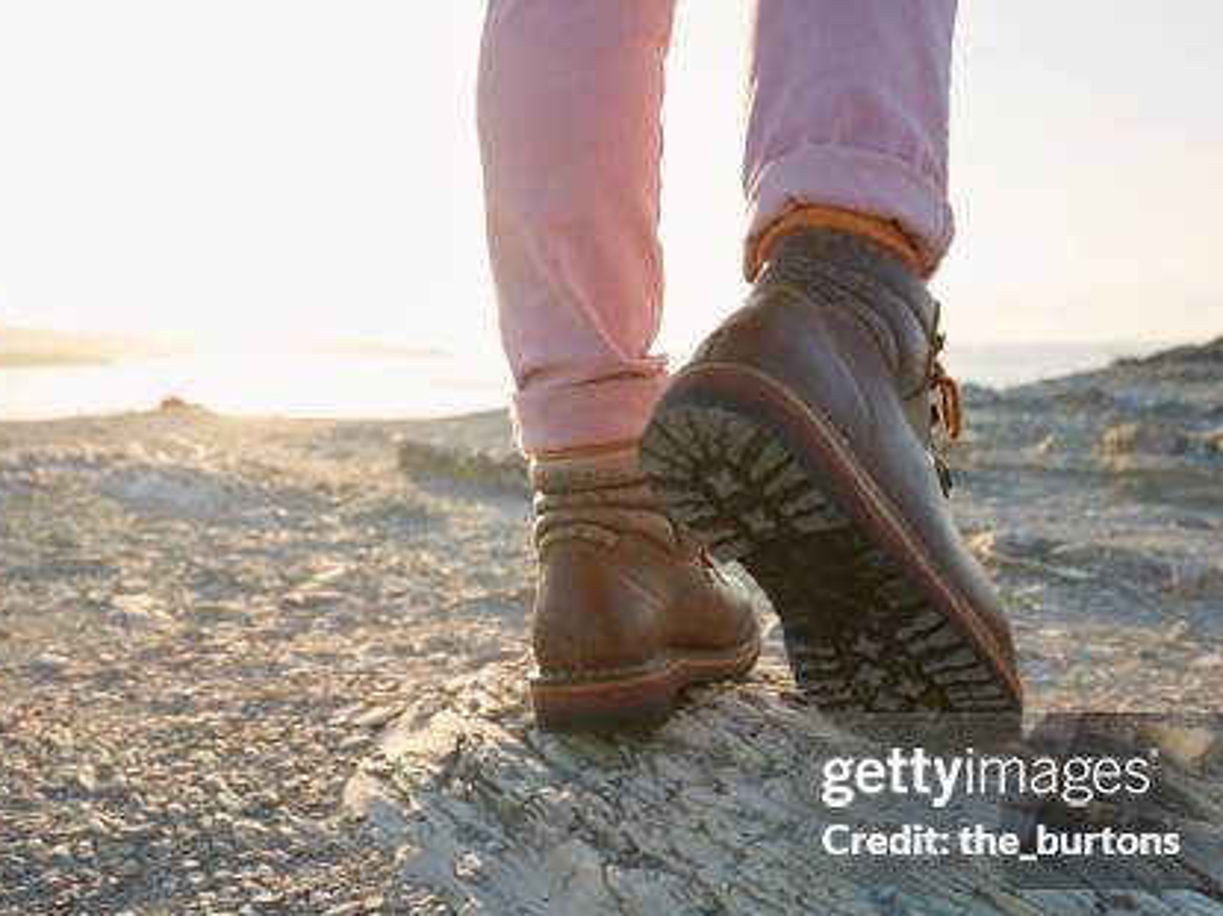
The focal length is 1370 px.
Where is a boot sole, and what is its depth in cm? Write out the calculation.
Pixel: (820, 549)
Edge pixels: (670, 387), (971, 711)
Size in the image = sqrt((971 - 670)^2 + (711 - 387)^2) = 442 px
Physical size ≈ 23.9 cm
Depth = focal length * physical size / size in the image = 1370 * 23.9 / 442 = 74.1 cm
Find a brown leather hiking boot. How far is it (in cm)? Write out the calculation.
Pixel: (838, 478)
Edge pixels: (773, 248), (920, 708)
Size in the image = sqrt((920 - 773)^2 + (708 - 248)^2) = 483 px
Physical size ≈ 26.3 cm
Depth = focal length * physical size / size in the image = 1370 * 26.3 / 483 = 74.6 cm
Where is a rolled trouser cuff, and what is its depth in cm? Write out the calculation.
Pixel: (853, 192)
Edge pixels: (750, 184), (950, 207)
Size in the image = sqrt((950 - 750)^2 + (207 - 184)^2) = 201 px
Physical size ≈ 10.9 cm
Depth = focal length * physical size / size in the image = 1370 * 10.9 / 201 = 74.3 cm
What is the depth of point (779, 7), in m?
0.73
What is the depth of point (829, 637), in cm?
78.7
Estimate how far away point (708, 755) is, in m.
0.94
